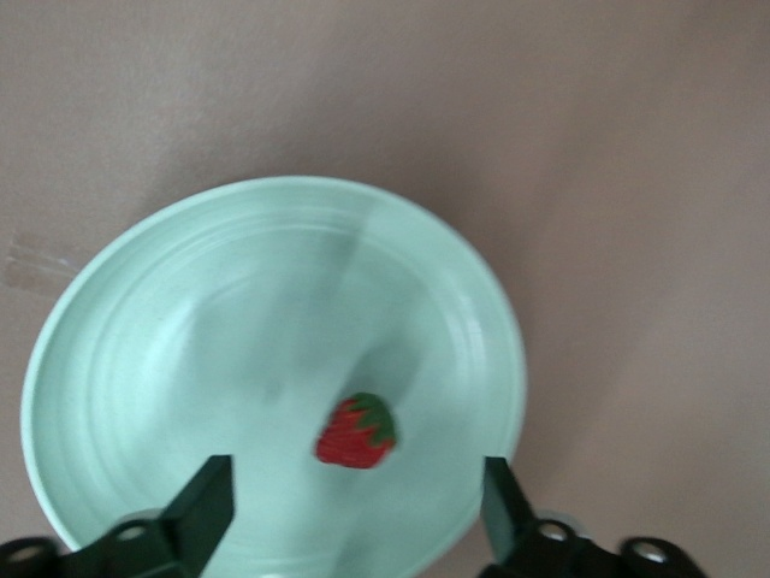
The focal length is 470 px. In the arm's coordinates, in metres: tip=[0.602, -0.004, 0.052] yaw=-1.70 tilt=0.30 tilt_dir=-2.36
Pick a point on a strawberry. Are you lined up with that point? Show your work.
Strawberry: pixel (355, 434)
Spot straight below the gripper: (345, 422)
Gap right in the picture ≈ 0.003 m
Gap up in the picture ≈ -0.004 m
Picture right, in the arm's axes = (cos(yaw), sin(yaw)) = (cos(-1.70), sin(-1.70)) = (-0.129, -0.992)
Picture up, in the arm's axes = (-sin(yaw), cos(yaw)) = (0.992, -0.129)
Move = gap right × picture right + gap up × picture up = 0.003 × (-0.129, -0.992) + (-0.004) × (0.992, -0.129) = (-0.004, -0.002) m
Goal = tip + move = (0.602, -0.004) + (-0.004, -0.002) = (0.598, -0.006) m
Length of the move = √((-0.004)² + (-0.002)²) = 0.004 m
Lined up (within 0.02 m)? 0.004 < 0.02, so yes
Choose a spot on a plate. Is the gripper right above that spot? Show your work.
Plate: pixel (107, 314)
Spot straight below the gripper: (345, 422)
Gap right in the picture ≈ -0.086 m
Gap up in the picture ≈ 0.051 m
Picture right, in the arm's axes = (cos(yaw), sin(yaw)) = (cos(-1.70), sin(-1.70)) = (-0.129, -0.992)
Picture up, in the arm's axes = (-sin(yaw), cos(yaw)) = (0.992, -0.129)
Move = gap right × picture right + gap up × picture up = -0.086 × (-0.129, -0.992) + 0.051 × (0.992, -0.129) = (0.062, 0.079) m
Goal = tip + move = (0.602, -0.004) + (0.062, 0.079) = (0.664, 0.075) m
Length of the move = √(0.062² + 0.079²) = 0.100 m
Lined up (within 0.02 m)? 0.100 ≥ 0.02, so no
